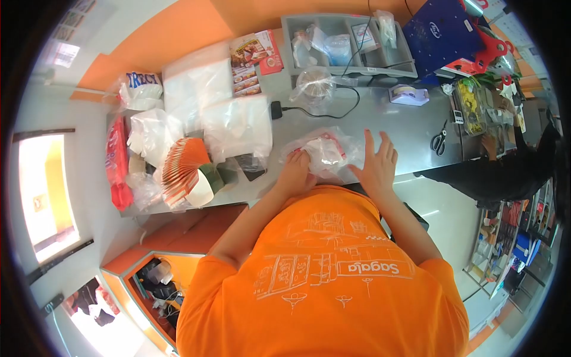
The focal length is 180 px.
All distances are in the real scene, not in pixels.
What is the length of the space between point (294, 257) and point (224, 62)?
26.71 inches

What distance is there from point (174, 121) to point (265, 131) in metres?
0.40

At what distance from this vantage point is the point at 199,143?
60.5 cm

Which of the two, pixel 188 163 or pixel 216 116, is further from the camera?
pixel 216 116

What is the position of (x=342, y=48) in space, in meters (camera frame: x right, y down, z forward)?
(0.169, -0.416, 0.441)

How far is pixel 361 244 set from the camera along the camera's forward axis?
0.890ft

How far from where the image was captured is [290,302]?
0.19 metres

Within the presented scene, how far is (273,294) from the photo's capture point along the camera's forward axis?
203mm

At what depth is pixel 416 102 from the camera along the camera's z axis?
535mm

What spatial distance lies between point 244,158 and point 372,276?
0.57 meters

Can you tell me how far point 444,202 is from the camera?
200.2 cm

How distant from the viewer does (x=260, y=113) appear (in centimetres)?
60.8

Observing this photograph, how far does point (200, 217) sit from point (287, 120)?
1.12 metres

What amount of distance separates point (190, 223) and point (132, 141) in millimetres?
915

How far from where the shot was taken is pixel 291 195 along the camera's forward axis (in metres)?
0.53

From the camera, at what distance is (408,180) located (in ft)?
4.76

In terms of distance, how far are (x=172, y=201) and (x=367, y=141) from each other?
0.55 metres

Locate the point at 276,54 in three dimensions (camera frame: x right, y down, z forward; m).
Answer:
(-0.047, -0.486, 0.576)

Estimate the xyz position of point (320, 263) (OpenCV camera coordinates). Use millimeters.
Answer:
(46, 119, 243)
